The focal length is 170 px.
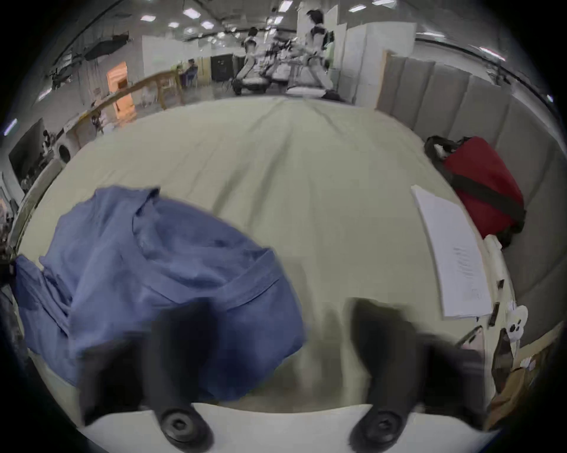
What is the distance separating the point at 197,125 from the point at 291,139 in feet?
0.85

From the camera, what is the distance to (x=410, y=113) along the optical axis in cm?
42.6

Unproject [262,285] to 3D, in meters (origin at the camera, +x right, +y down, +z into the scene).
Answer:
(-0.021, 0.058, 0.161)

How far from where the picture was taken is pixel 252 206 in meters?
0.18

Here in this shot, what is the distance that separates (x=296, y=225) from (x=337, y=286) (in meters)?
0.07

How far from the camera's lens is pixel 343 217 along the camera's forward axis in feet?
0.58

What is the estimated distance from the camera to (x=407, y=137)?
15.75 inches

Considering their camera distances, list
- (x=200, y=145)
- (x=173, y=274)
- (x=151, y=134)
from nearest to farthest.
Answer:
1. (x=173, y=274)
2. (x=200, y=145)
3. (x=151, y=134)

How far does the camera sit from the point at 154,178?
0.21m

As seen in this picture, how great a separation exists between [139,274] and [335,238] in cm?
23.7

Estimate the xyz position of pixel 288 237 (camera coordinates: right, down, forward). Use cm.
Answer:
(0.5, 1.0, 15.8)

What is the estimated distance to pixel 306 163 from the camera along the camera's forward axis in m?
0.24

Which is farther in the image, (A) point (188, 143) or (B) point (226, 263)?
(A) point (188, 143)

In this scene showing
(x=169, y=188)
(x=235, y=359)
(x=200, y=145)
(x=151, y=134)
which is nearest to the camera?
(x=235, y=359)

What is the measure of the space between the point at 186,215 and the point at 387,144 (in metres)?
0.45

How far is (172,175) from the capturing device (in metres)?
0.21

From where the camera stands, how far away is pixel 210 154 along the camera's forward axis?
0.25 m

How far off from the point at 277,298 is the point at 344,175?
0.19 meters

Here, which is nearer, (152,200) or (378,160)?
(152,200)

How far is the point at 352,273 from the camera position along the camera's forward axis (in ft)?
0.46

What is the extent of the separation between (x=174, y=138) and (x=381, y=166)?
1.452 feet

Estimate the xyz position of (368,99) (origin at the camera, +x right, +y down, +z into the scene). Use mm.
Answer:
(1330, -2006, 1918)

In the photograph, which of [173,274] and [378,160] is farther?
[378,160]
